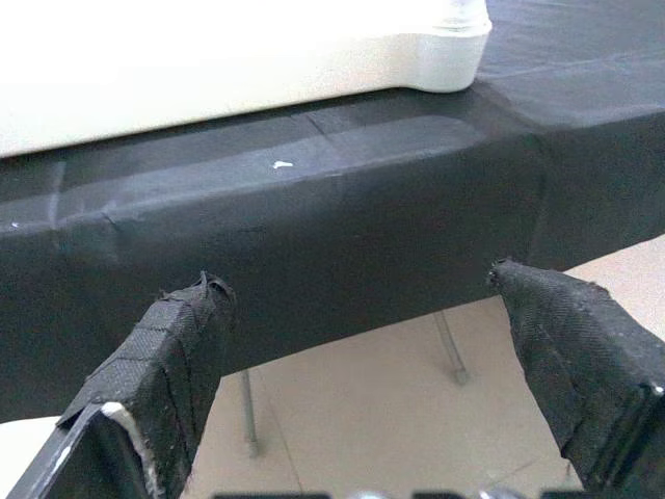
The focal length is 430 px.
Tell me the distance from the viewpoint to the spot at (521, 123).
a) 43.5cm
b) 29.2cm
b

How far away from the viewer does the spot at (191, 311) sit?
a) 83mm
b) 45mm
a

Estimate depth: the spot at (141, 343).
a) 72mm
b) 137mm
a

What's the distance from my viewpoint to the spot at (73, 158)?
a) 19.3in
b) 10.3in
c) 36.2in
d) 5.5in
b

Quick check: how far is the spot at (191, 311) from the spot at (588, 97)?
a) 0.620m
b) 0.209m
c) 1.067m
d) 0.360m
d

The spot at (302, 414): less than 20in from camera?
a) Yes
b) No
b

